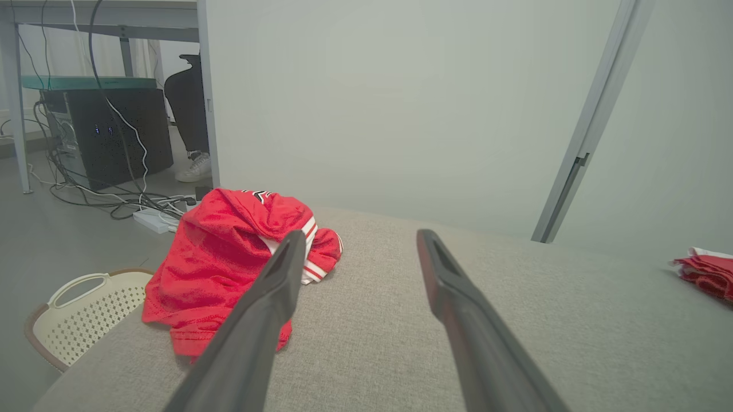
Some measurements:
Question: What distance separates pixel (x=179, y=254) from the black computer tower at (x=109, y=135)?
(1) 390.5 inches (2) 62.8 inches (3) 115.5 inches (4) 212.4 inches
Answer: (2)

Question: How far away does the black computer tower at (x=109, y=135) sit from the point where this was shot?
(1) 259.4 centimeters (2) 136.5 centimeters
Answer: (2)

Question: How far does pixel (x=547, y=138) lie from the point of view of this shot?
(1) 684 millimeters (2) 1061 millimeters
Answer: (1)

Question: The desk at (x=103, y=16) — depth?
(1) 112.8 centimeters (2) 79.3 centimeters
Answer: (2)

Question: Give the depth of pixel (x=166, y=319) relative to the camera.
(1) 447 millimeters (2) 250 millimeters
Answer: (2)

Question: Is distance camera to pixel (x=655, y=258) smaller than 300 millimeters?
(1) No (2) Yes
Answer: (1)

